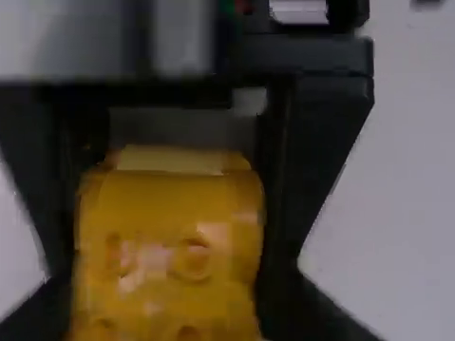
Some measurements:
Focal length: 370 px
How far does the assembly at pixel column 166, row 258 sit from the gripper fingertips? The assembly at pixel column 166, row 258 lies roughly 0.6in from the fingertips.
